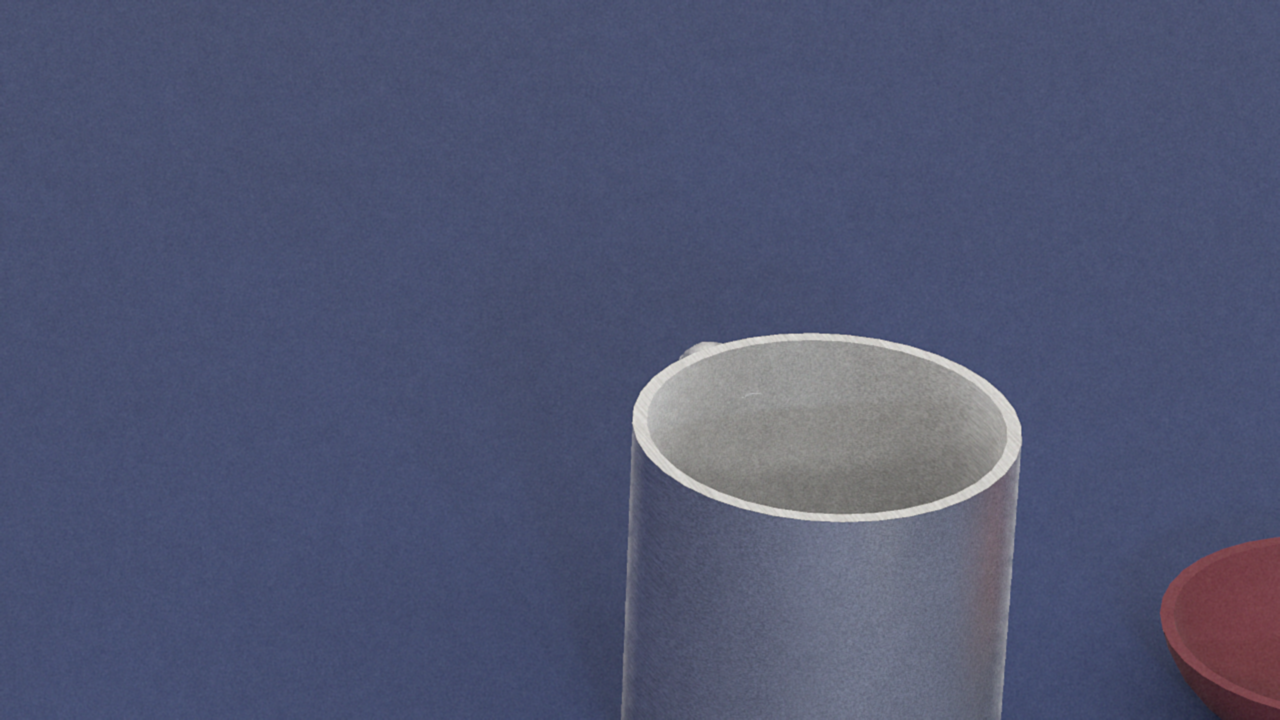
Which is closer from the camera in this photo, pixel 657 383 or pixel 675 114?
pixel 657 383

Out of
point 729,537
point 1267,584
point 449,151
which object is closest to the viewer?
point 729,537

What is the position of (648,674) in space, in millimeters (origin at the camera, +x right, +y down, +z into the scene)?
(2, 67, 1239)

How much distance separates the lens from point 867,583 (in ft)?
3.952

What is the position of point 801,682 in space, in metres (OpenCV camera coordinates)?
(0.034, 0.068, 1.215)

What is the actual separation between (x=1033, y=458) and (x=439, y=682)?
0.588 ft

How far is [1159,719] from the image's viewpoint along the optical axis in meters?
1.293

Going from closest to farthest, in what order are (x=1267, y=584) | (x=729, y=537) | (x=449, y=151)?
(x=729, y=537) < (x=1267, y=584) < (x=449, y=151)

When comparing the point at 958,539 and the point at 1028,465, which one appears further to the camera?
the point at 1028,465

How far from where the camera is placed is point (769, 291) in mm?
1470

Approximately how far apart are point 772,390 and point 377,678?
0.112 meters

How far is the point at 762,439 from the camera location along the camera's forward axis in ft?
4.188

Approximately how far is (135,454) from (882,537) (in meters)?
0.251

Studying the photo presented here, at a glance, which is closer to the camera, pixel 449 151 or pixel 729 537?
pixel 729 537

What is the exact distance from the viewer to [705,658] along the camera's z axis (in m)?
1.222

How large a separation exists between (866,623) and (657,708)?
5.6 cm

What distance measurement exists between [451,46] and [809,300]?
0.173 meters

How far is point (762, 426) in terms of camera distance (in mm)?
1275

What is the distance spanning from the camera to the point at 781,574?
3.950 ft

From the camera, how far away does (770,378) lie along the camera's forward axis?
127.0cm

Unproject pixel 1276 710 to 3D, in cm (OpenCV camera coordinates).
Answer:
(13.8, 7.6, 125.4)

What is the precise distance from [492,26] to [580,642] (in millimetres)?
331

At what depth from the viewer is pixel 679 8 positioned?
5.313ft
